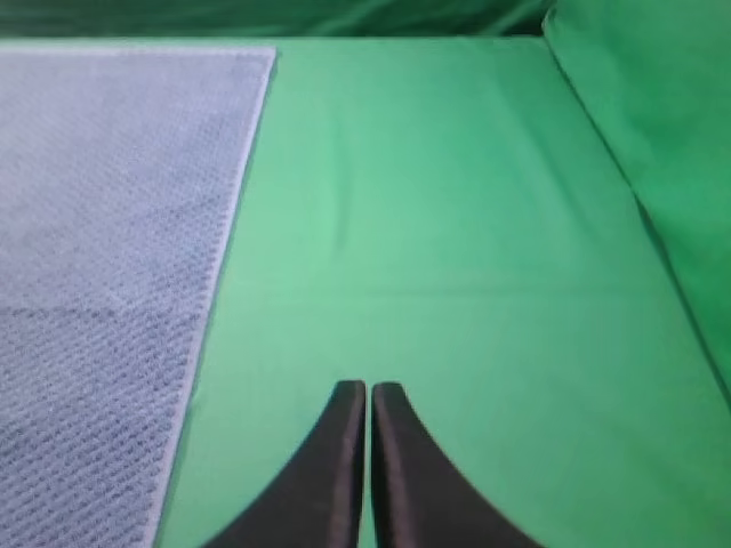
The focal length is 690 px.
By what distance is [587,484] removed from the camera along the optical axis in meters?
0.40

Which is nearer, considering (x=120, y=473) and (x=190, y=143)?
(x=120, y=473)

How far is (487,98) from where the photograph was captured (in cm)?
62.9

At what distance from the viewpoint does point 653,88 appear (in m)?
0.52

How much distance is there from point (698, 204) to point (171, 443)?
14.63 inches

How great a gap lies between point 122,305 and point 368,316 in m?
0.16

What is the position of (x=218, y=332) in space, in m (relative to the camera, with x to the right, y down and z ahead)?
(-0.088, 0.026, 0.454)

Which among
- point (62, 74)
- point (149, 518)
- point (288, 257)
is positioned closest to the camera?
point (149, 518)

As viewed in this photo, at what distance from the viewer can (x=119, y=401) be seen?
0.42m

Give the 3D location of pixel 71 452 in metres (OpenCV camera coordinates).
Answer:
(-0.159, 0.090, 0.396)

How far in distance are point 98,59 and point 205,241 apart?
0.944ft

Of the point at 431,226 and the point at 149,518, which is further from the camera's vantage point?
the point at 431,226

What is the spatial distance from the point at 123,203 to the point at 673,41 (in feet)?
1.36

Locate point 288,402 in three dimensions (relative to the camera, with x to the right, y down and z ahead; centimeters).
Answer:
(-4.0, 6.7, 42.5)

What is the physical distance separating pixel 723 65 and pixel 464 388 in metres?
0.26

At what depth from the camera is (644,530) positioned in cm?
38.9

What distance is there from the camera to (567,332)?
0.47 metres

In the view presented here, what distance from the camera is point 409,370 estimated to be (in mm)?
445

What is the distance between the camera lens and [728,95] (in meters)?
0.43

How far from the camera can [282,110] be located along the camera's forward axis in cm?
61.1

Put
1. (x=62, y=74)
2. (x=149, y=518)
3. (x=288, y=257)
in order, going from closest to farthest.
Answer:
(x=149, y=518), (x=288, y=257), (x=62, y=74)

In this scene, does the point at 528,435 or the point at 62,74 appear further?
the point at 62,74

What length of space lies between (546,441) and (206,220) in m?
0.29
